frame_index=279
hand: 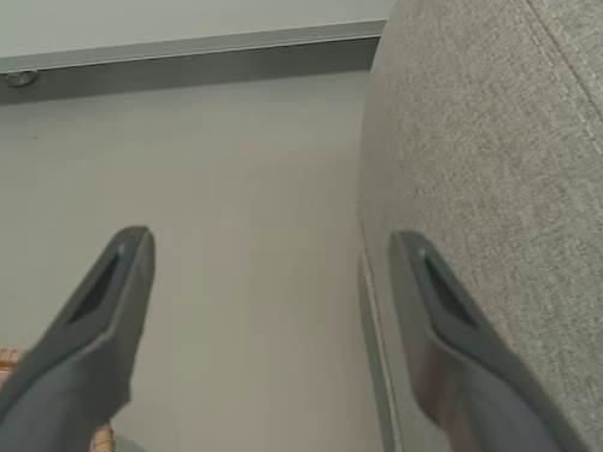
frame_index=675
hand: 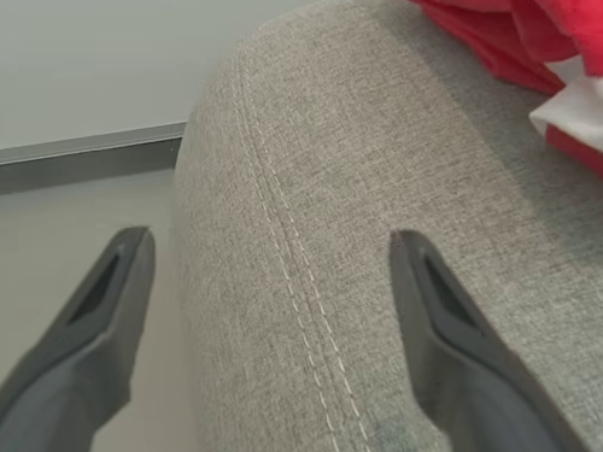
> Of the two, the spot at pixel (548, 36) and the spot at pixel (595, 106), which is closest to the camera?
spot at pixel (595, 106)
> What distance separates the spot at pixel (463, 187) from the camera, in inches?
7.5
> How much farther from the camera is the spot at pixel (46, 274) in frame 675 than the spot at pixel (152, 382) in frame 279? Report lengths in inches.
4.4
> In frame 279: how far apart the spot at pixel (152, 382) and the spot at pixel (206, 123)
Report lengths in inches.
11.4
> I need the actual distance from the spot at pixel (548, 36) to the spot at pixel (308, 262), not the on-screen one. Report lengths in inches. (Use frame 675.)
3.9
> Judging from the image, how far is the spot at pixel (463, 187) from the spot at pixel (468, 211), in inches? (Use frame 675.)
0.4
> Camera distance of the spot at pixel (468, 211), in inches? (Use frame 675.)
7.2
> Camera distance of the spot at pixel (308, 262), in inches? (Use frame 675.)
7.6
